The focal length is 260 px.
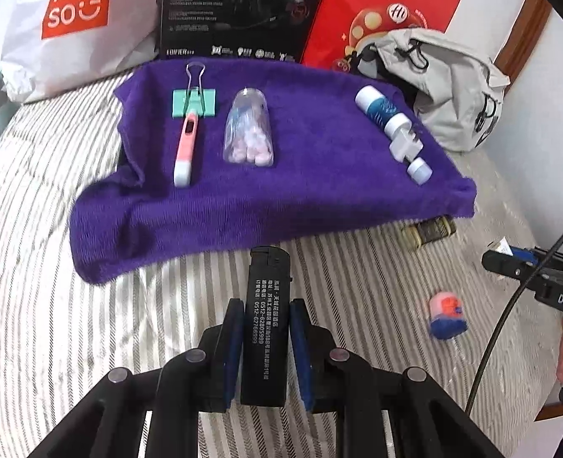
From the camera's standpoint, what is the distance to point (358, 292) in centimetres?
17.5

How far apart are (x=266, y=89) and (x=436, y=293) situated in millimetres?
281

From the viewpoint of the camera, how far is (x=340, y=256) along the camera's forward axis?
187 mm

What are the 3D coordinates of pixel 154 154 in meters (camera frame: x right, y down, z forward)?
(-0.099, -0.060, 0.178)

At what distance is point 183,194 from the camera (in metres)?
0.17

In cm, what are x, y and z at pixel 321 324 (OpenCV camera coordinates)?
(2.6, 6.1, 15.6)

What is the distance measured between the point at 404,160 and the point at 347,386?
0.27 m

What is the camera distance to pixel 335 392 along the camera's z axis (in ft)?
0.22

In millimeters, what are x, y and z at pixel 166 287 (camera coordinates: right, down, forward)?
(-71, 36, 144)

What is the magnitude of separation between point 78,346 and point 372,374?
0.16 metres

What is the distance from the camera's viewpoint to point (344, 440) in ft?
0.15

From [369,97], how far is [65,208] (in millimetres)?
349

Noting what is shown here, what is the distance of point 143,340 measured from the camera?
0.403 ft

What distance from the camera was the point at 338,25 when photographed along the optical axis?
0.28 meters

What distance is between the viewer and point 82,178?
16.6 cm

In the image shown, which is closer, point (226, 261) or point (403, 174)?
point (226, 261)

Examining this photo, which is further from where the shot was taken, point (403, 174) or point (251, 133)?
point (403, 174)

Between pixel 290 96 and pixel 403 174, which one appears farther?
pixel 290 96

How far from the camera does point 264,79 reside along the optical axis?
26.8 cm

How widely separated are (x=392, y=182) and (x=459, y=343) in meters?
0.17

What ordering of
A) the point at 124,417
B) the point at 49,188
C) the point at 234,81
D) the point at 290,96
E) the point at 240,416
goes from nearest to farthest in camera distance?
the point at 124,417 → the point at 240,416 → the point at 49,188 → the point at 234,81 → the point at 290,96

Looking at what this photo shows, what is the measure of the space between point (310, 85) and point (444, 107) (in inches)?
8.45

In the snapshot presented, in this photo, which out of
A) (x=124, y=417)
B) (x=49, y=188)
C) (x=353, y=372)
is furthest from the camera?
(x=49, y=188)
